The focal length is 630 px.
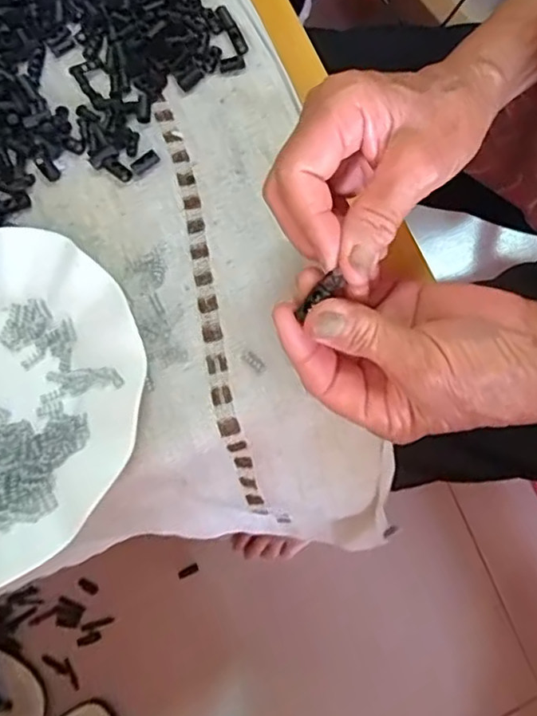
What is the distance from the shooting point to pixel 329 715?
80.7cm

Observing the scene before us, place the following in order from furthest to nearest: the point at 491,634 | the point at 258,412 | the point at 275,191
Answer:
the point at 491,634
the point at 258,412
the point at 275,191

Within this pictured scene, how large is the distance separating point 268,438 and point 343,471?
0.052 metres

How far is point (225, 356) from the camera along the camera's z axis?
1.229 feet

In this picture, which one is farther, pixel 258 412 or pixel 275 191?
pixel 258 412

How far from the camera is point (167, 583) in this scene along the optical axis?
2.814 ft

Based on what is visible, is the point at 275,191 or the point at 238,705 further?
the point at 238,705

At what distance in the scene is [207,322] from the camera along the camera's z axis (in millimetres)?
380

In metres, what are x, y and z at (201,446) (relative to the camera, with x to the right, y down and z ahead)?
(-0.033, 0.042, 0.371)

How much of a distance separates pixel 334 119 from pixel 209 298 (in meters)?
0.156

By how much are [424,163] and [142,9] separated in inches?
10.49

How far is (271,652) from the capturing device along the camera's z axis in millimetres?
841

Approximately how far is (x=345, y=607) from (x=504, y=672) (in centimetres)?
19.4

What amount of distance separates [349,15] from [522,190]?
27.22 inches

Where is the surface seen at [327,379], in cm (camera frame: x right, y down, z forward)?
(3.0, 0.6, 30.1)

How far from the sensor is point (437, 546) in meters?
0.852

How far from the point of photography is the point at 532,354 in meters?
0.276

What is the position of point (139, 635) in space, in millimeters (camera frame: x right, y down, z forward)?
(-137, 300, 850)

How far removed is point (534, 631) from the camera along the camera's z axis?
31.30 inches

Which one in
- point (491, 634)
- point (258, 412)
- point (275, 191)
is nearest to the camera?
point (275, 191)

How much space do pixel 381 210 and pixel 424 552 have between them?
67.6 centimetres

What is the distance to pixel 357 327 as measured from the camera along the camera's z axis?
28.1 centimetres

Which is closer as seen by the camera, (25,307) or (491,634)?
(25,307)
